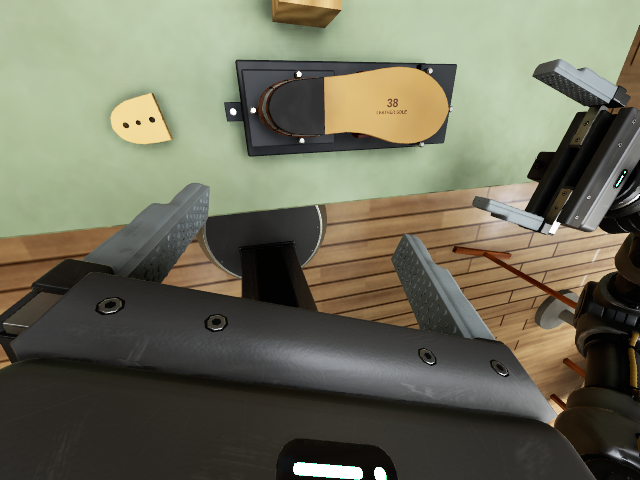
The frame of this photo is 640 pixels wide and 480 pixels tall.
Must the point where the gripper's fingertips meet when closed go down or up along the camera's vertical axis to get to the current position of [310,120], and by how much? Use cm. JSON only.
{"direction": "up", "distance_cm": 11.3}

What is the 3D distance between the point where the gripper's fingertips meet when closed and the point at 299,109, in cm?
16.3

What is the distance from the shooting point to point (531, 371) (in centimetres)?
273.1

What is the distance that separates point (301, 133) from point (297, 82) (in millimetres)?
45

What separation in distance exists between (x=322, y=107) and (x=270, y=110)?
0.05 m

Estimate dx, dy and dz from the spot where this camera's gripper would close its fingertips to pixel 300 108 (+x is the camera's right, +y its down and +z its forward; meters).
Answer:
(-0.013, -0.122, 0.108)

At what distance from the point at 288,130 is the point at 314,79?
0.05 meters

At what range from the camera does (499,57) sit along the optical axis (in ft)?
1.42

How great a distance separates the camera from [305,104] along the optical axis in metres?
0.26

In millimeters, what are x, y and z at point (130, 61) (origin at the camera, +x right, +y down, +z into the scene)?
(-230, -216, 320)

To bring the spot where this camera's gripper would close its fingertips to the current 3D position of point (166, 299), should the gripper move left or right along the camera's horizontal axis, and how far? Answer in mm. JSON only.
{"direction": "left", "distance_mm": 27}

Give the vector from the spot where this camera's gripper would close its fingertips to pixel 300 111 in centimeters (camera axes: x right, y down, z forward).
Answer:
(-1.3, -11.9, 11.0)

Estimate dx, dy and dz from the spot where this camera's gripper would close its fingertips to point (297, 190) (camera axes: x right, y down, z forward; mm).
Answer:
(-31, -74, 287)

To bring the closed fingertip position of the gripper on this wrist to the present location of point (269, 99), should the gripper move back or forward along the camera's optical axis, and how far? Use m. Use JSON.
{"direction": "forward", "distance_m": 0.104}

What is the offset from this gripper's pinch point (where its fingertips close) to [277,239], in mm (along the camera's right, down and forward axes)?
(-171, 6, 953)

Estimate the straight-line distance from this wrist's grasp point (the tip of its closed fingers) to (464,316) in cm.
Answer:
8.9

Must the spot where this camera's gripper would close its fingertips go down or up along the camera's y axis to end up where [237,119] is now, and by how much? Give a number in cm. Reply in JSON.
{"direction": "up", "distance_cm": 16.1}

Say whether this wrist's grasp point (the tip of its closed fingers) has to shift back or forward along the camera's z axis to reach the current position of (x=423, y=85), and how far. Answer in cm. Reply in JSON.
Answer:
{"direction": "forward", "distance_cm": 17.2}

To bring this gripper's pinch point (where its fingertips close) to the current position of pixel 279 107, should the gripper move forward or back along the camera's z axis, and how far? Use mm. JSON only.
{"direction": "forward", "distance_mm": 103}

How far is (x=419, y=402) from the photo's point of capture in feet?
0.18
